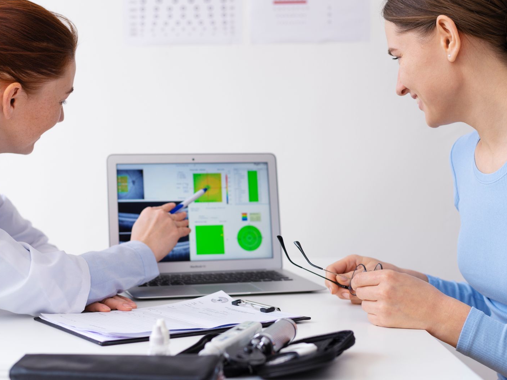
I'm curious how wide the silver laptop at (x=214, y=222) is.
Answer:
288 mm
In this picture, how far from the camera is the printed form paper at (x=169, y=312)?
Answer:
999 mm
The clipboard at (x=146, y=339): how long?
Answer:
303 mm
